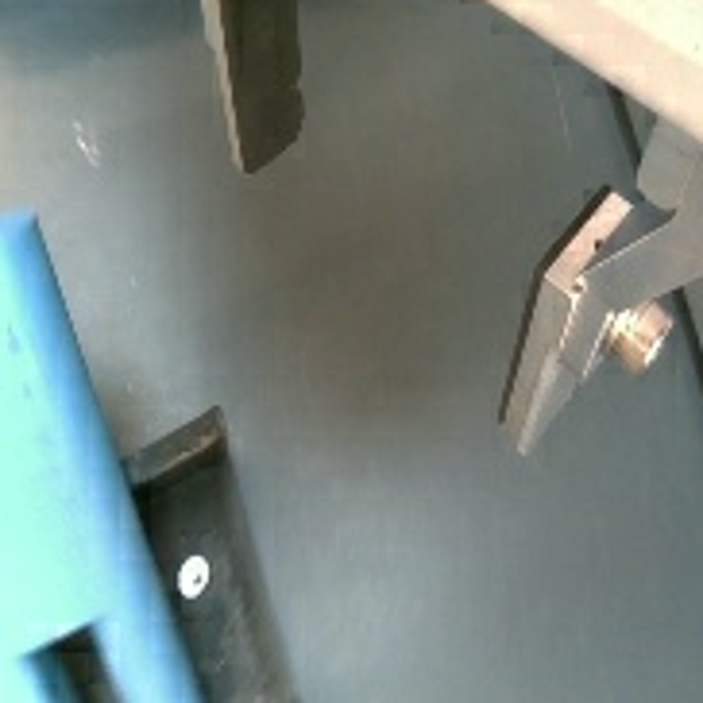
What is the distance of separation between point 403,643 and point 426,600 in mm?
15

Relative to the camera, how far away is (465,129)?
270 mm

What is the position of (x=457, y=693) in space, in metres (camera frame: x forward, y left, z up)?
(0.232, -0.042, -0.100)

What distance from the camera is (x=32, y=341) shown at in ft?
0.419

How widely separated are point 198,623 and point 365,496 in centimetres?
7.1

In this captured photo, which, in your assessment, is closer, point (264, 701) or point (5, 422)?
point (5, 422)

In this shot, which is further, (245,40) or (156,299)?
(156,299)

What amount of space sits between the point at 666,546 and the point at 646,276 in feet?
0.653

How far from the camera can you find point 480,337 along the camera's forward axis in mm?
256

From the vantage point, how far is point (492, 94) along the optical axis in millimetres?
276

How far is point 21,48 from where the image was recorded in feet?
0.781

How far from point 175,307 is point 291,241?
0.164ft

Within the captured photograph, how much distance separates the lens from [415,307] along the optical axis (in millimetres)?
253

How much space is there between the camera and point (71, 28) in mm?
243

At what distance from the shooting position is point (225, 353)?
0.235m

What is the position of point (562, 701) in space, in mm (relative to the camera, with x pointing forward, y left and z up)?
(239, -85, -106)

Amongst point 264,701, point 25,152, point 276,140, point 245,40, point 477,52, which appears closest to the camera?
point 245,40

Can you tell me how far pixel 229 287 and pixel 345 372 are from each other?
5.2 centimetres

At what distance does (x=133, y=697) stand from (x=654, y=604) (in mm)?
210

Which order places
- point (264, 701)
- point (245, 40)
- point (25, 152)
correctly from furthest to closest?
point (25, 152) → point (264, 701) → point (245, 40)

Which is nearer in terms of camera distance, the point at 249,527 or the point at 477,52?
the point at 249,527

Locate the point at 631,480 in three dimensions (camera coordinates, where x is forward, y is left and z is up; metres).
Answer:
(0.259, -0.122, -0.042)

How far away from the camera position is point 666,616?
253 mm
